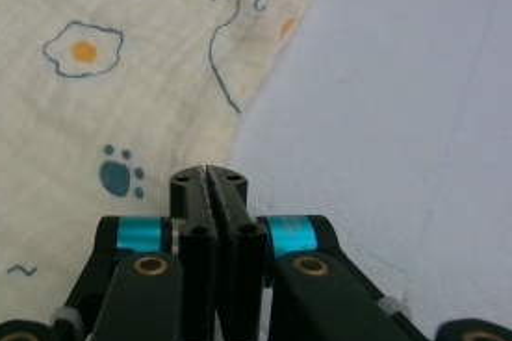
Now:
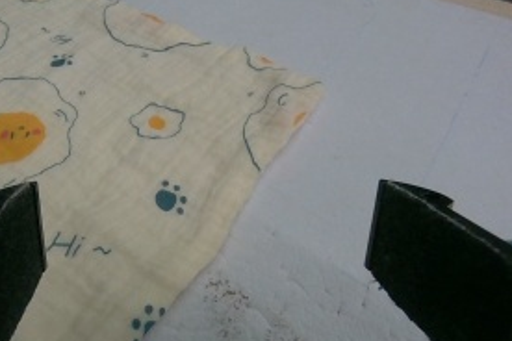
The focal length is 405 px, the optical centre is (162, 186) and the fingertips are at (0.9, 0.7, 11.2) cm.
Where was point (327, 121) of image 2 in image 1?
[324, 29]
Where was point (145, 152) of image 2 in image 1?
[73, 101]
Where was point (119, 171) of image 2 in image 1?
[39, 135]
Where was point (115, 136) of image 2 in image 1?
[26, 78]
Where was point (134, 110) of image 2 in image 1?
[49, 34]
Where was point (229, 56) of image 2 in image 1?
out of view
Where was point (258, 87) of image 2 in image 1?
out of view
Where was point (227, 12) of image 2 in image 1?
out of view
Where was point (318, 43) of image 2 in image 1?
out of view
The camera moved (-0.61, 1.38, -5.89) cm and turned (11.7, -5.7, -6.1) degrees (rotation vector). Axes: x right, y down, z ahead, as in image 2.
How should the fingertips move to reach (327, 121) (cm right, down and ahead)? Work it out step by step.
Same point in image 1: (324, 29)
Lens distortion: small
Without the rotation = (324, 29) rotated by (-11.7, 5.7, 6.1) degrees = (374, 133)
Disparity in x = 374 - 327 = 47 px
Pixels from centre = 374 - 162 = 212 px
Depth = (focal length × move right - pixels from centre × move ahead) / disparity = (405 × (-0.61) - 212 × (-5.89)) / 47 = (-247.05 - (-1248.68)) / 47 = 1001.63 / 47 = 21.3 cm
Right of the camera = (x - centre x) × depth / focal length = (327 - 162) × 21.3 / 405 = 8.7 cm
Down from the camera = (y - centre y) × depth / focal length = (121 - 186) × 21.3 / 405 = -3.4 cm
From the fingertips = (right, down, depth) - fingertips = (8.7, -3.4, 21.3) - (0.9, 0.7, 11.2) = (7.8, -4.1, 10.1) cm
Between the fingers? no
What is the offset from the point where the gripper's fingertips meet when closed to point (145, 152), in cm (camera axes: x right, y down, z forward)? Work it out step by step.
Same point in image 1: (73, 101)
Lens distortion: small
Without the rotation = (73, 101) rotated by (-11.7, 5.7, 6.1) degrees = (121, 179)
Disparity in y = 179 - 152 = 27 px
Pixels from centre = 179 - 186 = -7 px
Depth = (focal length × move down - pixels from centre × move ahead) / disparity = (405 × 1.38 - (-7) × (-5.89)) / 27 = (558.9 - 41.23) / 27 = 517.67 / 27 = 19.2 cm
Right of the camera = (x - centre x) × depth / focal length = (145 - 162) × 19.2 / 405 = -0.8 cm
Down from the camera = (y - centre y) × depth / focal length = (152 - 186) × 19.2 / 405 = -1.6 cm
From the fingertips = (right, down, depth) - fingertips = (-0.8, -1.6, 19.2) - (0.9, 0.7, 11.2) = (-1.7, -2.3, 8.0) cm
Between the fingers? no
